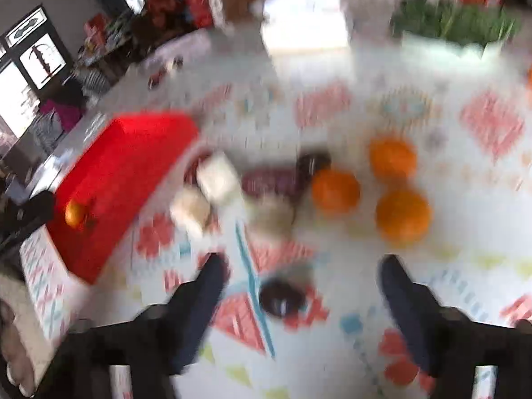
the small orange at column 333, row 190 grip opening:
0.034 meters.
